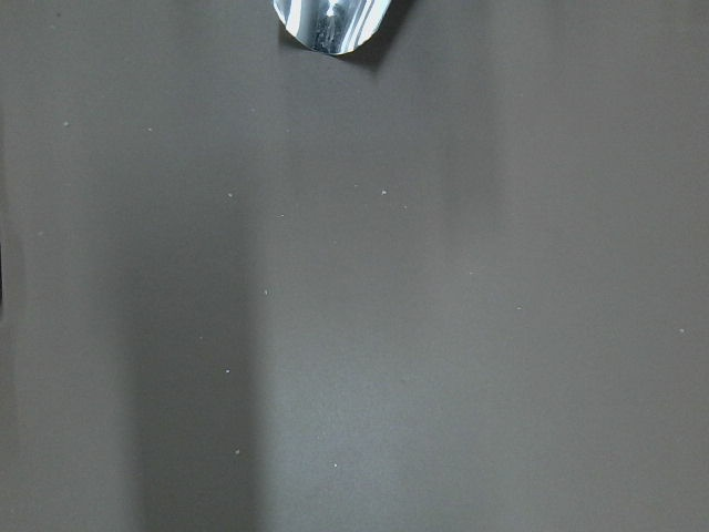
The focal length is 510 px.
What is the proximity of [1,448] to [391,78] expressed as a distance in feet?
1.19

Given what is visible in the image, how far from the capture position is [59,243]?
34.1 cm

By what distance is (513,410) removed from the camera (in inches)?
13.74

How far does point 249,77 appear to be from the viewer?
339mm

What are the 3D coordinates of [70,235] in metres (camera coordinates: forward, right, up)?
(0.340, -0.190, 0.019)

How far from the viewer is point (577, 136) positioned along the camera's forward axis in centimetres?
34.4

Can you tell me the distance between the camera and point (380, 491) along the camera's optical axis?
34.9cm

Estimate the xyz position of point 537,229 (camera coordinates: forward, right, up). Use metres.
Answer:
(0.345, 0.123, 0.023)

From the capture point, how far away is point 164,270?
0.34 meters

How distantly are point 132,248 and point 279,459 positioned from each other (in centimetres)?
17.3

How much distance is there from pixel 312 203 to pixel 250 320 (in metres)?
0.09

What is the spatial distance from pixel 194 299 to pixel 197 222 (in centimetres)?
5.2

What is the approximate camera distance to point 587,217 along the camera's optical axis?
0.35 metres

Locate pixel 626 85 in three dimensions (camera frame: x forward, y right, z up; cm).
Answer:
(34.3, 18.1, 12.0)

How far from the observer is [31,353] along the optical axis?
0.34 metres

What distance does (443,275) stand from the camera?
34.5cm

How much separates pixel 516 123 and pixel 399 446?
0.23 m

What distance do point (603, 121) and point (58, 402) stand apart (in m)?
0.41
